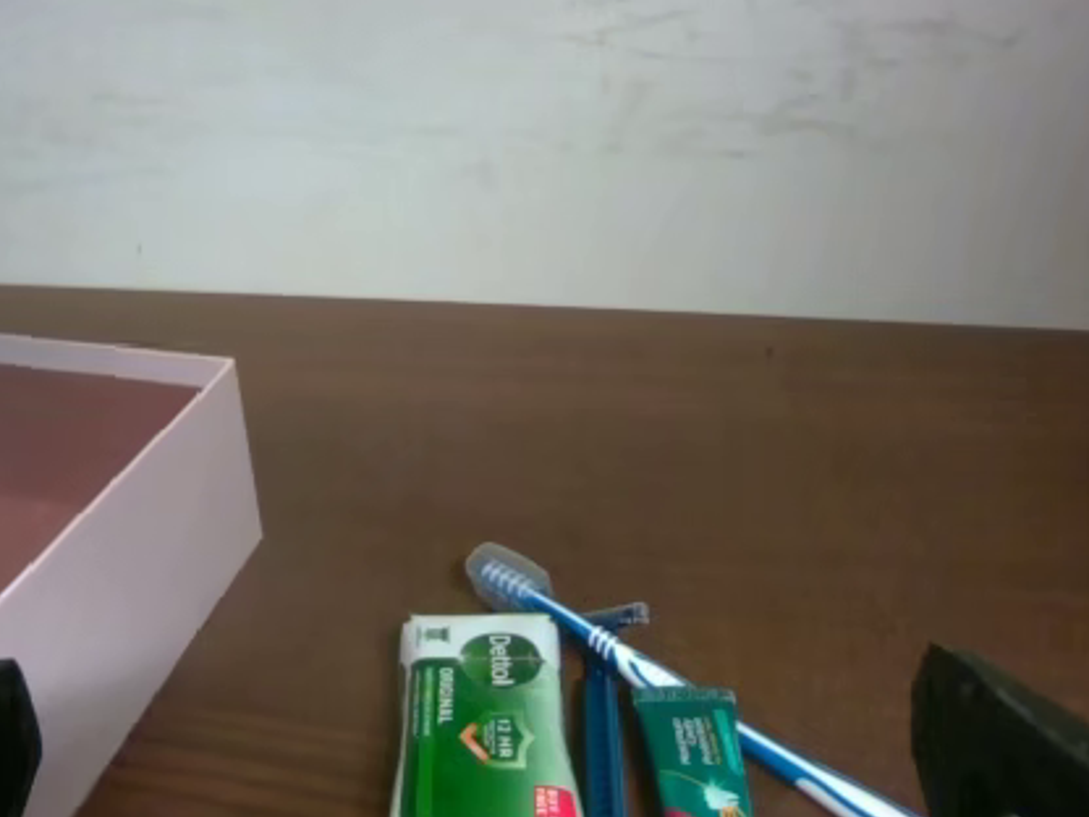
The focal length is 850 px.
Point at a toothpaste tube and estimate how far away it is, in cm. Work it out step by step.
Position in the image: (692, 779)
Edges: (657, 785), (745, 770)
Span in pixels = √((745 - 657)² + (785 - 770)²) = 89 px
Physical span ≈ 2.7 cm
Depth = focal length · physical span / span in pixels = 850 · 2.7 / 89 = 25.8 cm
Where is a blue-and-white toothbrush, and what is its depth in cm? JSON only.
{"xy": [645, 669], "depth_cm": 30.1}
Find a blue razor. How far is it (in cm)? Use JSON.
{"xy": [603, 752], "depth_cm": 26.9}
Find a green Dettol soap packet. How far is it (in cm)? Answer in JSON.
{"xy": [493, 739], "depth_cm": 25.6}
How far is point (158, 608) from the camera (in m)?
0.304
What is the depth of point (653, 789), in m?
0.268
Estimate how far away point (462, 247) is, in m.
0.617
